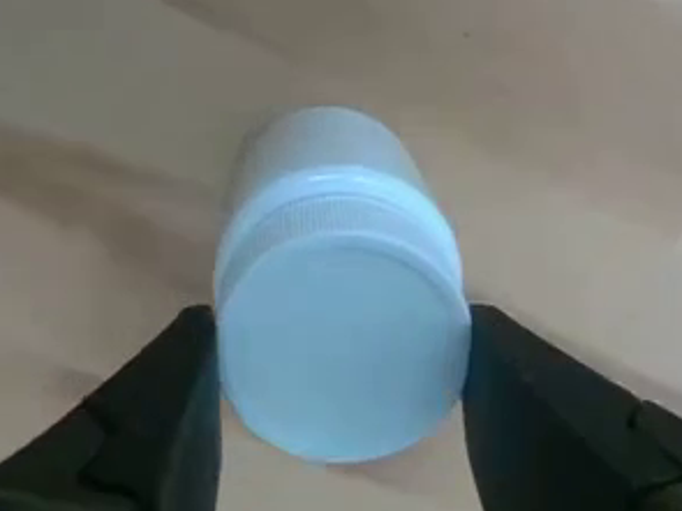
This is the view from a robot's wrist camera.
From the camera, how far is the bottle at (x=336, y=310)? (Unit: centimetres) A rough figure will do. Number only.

10

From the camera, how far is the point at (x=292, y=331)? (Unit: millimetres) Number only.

101

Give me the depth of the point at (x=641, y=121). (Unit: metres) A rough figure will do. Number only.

0.17

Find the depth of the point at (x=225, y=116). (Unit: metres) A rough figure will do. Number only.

0.16

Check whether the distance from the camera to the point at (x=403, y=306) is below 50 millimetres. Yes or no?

no

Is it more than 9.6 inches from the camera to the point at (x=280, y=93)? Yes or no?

no

